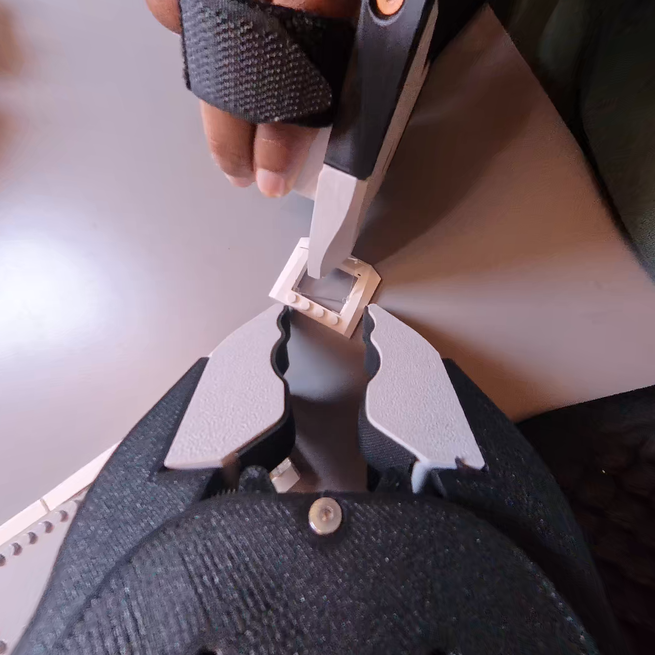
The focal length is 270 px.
Of the spot at (131,414) and the spot at (288,175), the one sitting further away is the spot at (131,414).
Between the spot at (409,403) and the spot at (391,380), the distance is 1 cm.
The z-distance from the camera to the spot at (409,403) is 8 cm.
